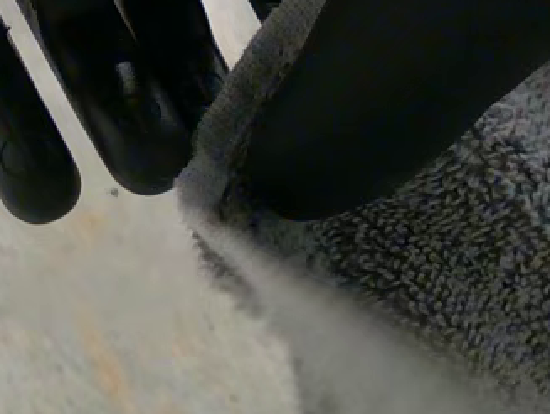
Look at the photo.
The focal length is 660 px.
Quick one: depth of the surface at x=63, y=303? (Unit: cm) Return JSON.
Answer: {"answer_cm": 58.1}
Find out if the surface at x=83, y=376 is farther than 70 cm from the camera
Return JSON.
Answer: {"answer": false}
What's the depth to the surface at x=32, y=350? (Unit: cm) Return JSON.
Answer: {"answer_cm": 56.6}
